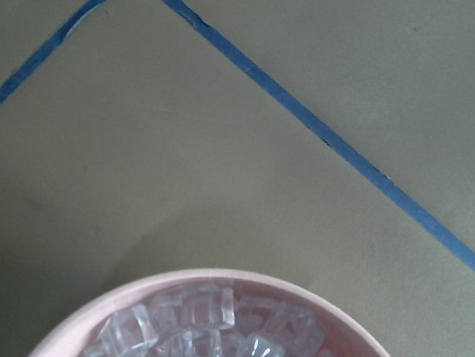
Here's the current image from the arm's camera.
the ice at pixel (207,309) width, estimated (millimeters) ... 27
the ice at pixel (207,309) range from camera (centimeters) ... 21.5
